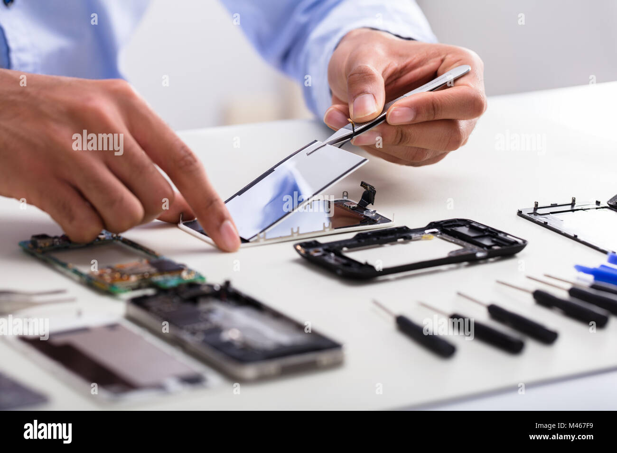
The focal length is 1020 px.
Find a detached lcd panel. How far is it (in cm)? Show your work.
Pixel: (316, 220)
Endpoints: (184, 225), (388, 218)
Apparent span = √((388 − 184)² + (225 − 218)²) = 204 px
True span ≈ 12.2 cm
Distance = focal length × true span ÷ apparent span = 1020 × 12.2 ÷ 204 = 61.0 cm
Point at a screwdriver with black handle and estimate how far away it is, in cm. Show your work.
Pixel: (565, 305)
Endpoints: (497, 280), (607, 323)
Apparent span = √((607 − 497)² + (323 − 280)²) = 118 px
True span ≈ 5.6 cm
Distance = focal length × true span ÷ apparent span = 1020 × 5.6 ÷ 118 = 48.4 cm
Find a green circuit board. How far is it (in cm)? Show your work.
Pixel: (111, 273)
Endpoints: (19, 243), (204, 280)
Apparent span = √((204 − 19)² + (280 − 243)²) = 189 px
True span ≈ 9.5 cm
Distance = focal length × true span ÷ apparent span = 1020 × 9.5 ÷ 189 = 51.3 cm
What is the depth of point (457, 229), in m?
0.58
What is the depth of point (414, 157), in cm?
71.9
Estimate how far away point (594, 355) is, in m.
0.45
